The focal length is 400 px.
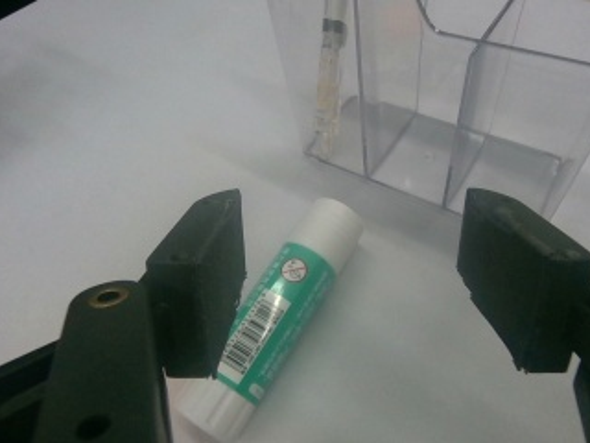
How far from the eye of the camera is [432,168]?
0.557 ft

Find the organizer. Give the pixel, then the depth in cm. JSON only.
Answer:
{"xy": [487, 83], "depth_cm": 12.3}

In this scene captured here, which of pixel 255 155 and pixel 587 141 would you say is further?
pixel 255 155

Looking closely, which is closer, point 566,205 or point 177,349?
point 177,349

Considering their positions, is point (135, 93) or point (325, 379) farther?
point (135, 93)

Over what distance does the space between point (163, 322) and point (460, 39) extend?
0.114 meters

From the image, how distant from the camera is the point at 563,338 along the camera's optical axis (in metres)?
0.071

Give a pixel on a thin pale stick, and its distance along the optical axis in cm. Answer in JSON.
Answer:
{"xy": [330, 74], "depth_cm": 16.4}

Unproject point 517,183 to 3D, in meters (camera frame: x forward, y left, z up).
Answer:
(0.147, -0.085, 0.015)

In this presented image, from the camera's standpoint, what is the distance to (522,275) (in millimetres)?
74

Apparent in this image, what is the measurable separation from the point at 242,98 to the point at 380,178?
11.6cm

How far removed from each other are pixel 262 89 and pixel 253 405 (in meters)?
0.197

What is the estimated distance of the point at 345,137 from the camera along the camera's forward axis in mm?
191

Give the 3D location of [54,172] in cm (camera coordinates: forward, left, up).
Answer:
(24.8, 14.3, 2.9)

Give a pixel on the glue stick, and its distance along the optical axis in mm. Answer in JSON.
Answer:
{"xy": [279, 299], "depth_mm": 146}

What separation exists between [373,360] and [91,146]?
21.4 centimetres

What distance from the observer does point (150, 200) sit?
221 millimetres

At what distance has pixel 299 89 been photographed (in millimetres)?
185

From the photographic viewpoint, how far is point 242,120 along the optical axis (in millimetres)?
249

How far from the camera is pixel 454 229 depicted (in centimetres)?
17.8
